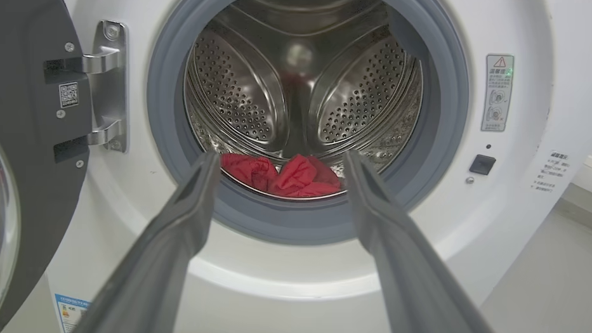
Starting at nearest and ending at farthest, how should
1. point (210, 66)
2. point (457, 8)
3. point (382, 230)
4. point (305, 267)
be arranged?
point (382, 230), point (457, 8), point (305, 267), point (210, 66)

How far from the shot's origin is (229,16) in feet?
2.027

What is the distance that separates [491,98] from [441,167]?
3.55 inches

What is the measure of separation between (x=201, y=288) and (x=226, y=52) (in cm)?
47.6

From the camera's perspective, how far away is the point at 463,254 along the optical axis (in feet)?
1.326

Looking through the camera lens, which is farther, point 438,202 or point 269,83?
point 269,83

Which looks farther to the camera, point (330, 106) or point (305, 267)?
point (330, 106)

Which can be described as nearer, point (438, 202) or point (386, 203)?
point (386, 203)

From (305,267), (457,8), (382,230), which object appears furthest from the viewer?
(305,267)

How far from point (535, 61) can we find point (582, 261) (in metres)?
1.174

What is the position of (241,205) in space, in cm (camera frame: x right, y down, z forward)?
(-7.3, 5.2, 42.2)

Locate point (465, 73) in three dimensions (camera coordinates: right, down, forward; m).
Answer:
(0.168, -0.093, 0.307)

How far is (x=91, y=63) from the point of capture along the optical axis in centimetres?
26.9

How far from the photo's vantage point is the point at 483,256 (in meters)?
0.407

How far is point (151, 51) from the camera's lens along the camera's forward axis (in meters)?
0.304

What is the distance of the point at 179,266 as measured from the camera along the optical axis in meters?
0.078

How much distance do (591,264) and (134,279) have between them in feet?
4.909

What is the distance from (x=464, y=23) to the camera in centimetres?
28.4

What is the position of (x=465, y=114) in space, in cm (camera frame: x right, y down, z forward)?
(17.9, -5.5, 33.1)

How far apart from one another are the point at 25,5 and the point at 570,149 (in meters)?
0.507

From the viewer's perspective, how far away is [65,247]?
0.408m

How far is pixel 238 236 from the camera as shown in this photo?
42.5 cm

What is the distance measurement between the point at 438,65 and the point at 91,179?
398mm
